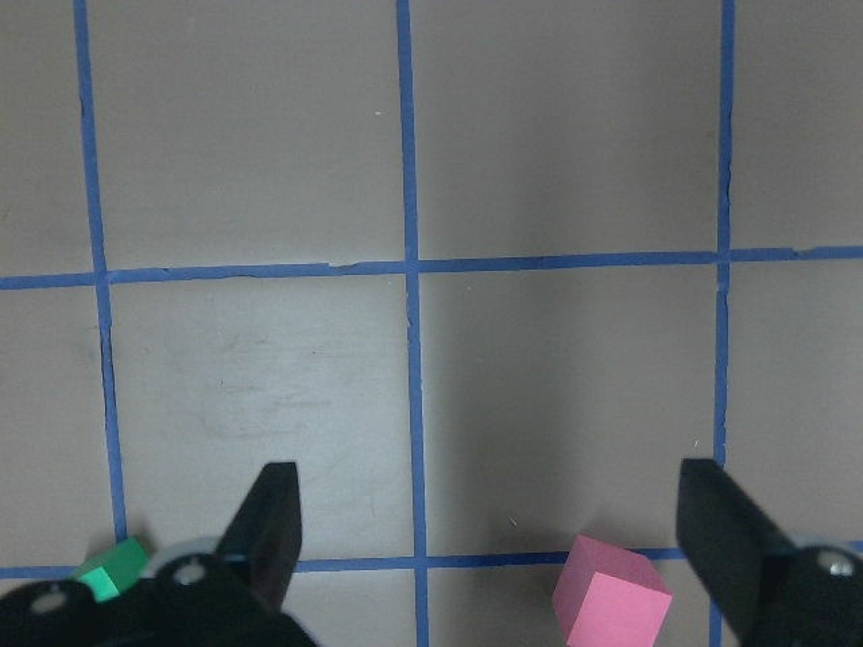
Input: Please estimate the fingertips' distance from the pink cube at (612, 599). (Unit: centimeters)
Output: 34 centimetres
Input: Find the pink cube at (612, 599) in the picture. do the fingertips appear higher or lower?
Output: higher
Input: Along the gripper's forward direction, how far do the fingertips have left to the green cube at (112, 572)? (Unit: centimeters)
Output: 26 centimetres
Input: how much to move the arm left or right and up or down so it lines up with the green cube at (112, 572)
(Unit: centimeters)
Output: left: 26 centimetres / down: 20 centimetres
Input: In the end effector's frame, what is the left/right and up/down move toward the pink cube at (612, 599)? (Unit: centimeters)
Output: right: 10 centimetres / down: 21 centimetres
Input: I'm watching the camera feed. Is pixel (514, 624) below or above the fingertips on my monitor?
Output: below
